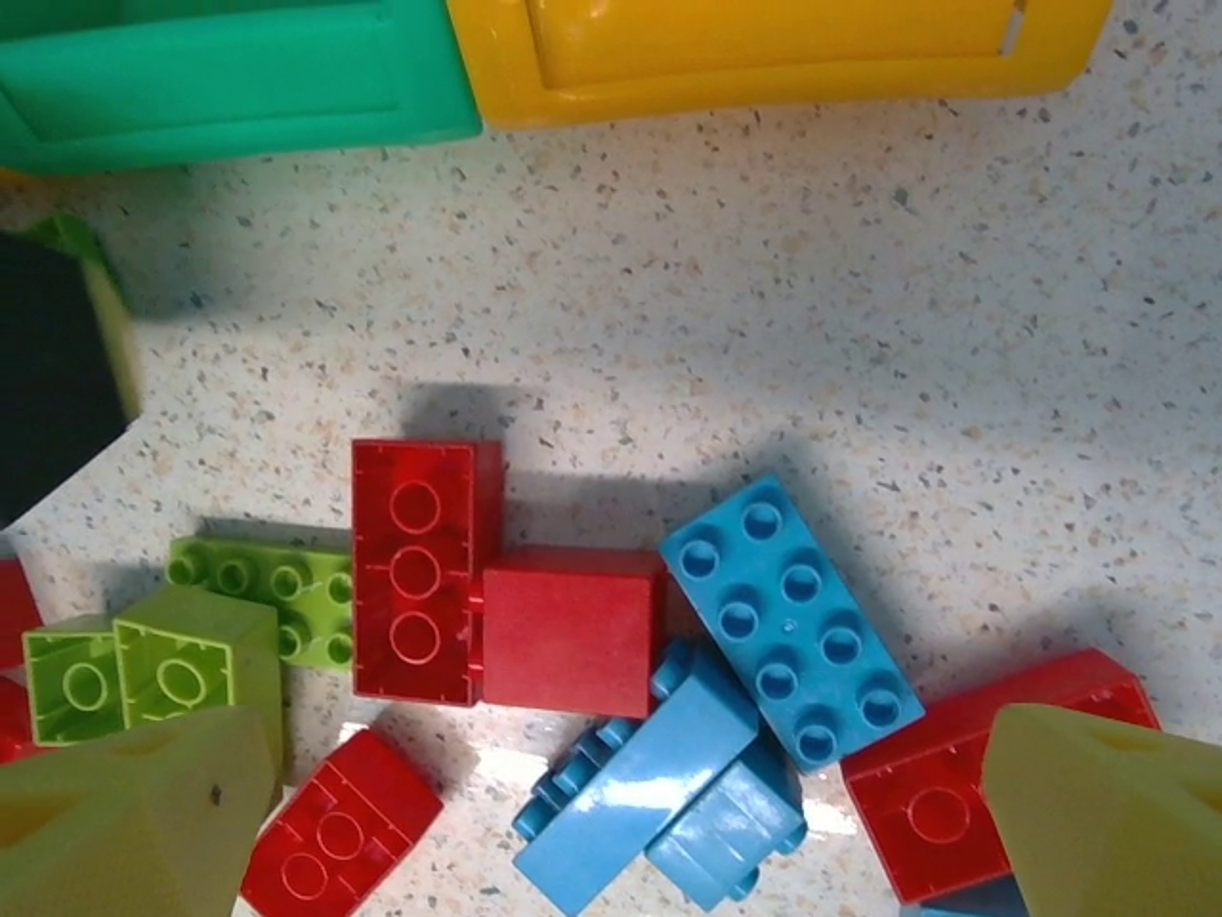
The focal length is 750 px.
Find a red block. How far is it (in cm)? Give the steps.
Position in the image: (573, 631)
Endpoints: (568, 712), (577, 548)
Apparent span = sqrt((577 - 568)**2 + (712 - 548)**2) = 164 px
True span ~ 3.9 cm
Distance = focal length * true span / apparent span = 750 * 3.9 / 164 = 17.8 cm
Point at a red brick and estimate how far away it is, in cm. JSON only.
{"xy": [426, 570], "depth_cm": 18.1}
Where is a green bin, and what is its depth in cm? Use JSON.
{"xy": [230, 77], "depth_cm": 16.0}
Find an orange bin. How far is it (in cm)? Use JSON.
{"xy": [764, 48], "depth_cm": 14.1}
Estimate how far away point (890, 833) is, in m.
0.16
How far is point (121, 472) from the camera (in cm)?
21.8
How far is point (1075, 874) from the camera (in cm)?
7.6
